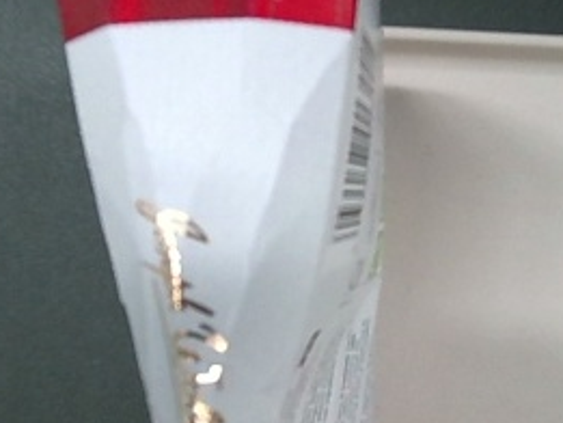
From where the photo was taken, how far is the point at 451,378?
0.807 feet

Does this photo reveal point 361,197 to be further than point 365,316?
No

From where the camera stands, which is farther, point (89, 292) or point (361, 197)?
point (89, 292)

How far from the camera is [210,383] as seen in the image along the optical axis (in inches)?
4.16

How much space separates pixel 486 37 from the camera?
244mm

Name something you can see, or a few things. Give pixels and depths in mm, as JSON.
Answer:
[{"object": "box", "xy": [240, 197], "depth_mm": 105}]

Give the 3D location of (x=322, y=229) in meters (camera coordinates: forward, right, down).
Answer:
(0.110, 0.005, 0.003)

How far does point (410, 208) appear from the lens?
0.810ft

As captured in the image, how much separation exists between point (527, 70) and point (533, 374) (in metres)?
0.09

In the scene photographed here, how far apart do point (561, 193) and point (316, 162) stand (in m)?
0.16

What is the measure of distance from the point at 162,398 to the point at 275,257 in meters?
0.02

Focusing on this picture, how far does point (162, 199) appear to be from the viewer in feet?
0.34

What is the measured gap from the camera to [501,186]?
0.24m

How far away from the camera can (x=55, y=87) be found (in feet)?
0.84

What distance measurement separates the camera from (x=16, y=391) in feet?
0.84

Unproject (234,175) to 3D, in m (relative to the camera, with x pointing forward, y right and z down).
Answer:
(0.105, -0.006, -0.004)

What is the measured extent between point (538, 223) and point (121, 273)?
16.8cm

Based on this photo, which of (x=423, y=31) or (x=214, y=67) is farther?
(x=423, y=31)
